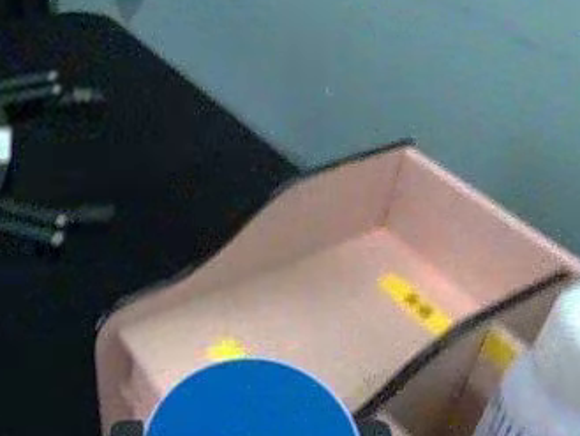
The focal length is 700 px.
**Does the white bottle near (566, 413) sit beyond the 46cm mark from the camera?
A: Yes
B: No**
B

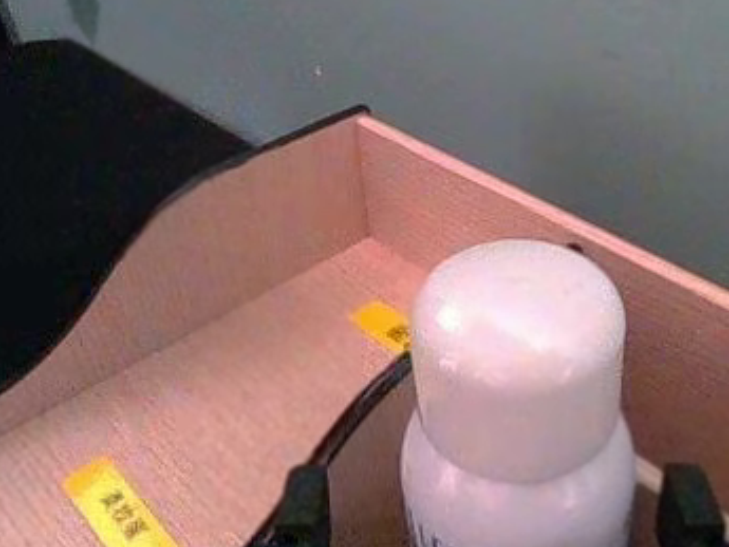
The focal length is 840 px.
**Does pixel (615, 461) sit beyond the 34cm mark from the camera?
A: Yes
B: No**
B

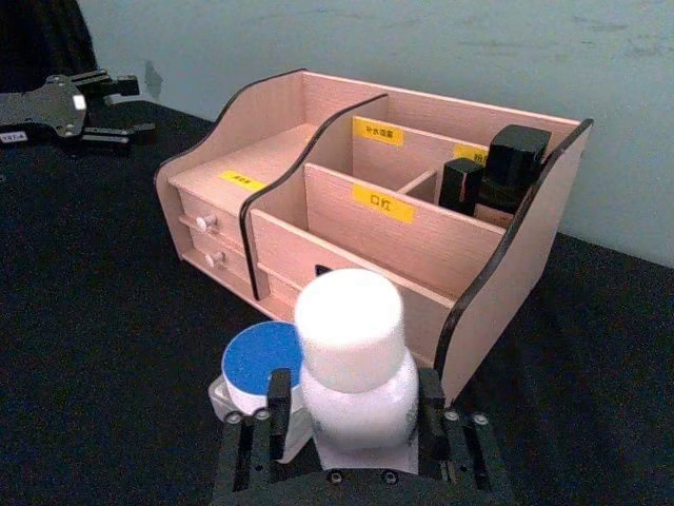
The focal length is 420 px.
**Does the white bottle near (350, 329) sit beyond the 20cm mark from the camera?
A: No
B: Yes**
A

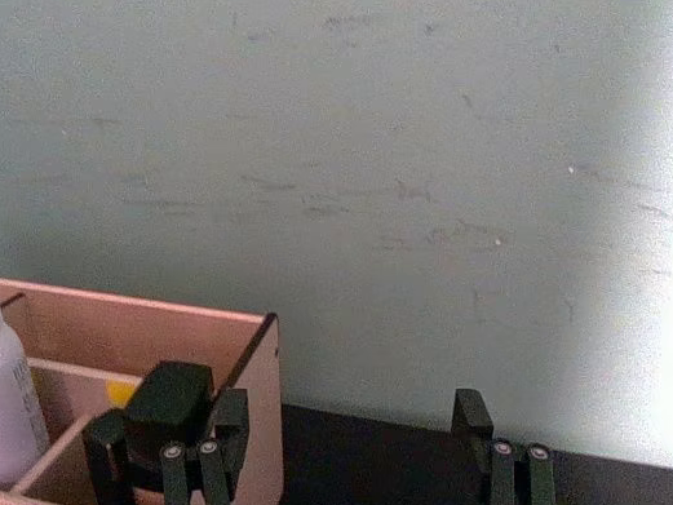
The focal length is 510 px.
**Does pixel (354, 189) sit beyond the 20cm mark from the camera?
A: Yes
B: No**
A

